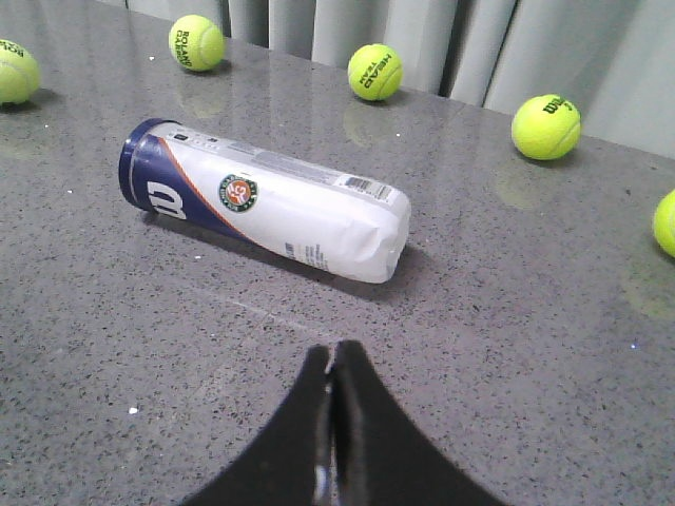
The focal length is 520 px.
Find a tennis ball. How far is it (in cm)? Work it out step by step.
Location: (546, 121)
Edge pixels: (546, 95), (546, 159)
Size in the image = 159 − 95 = 64 px
Physical size ≈ 6.5 cm
Distance = focal length × physical size / size in the image = 520 × 6.5 / 64 = 52.8 cm
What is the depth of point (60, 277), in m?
0.365
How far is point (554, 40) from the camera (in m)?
0.589
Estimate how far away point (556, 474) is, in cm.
28.2
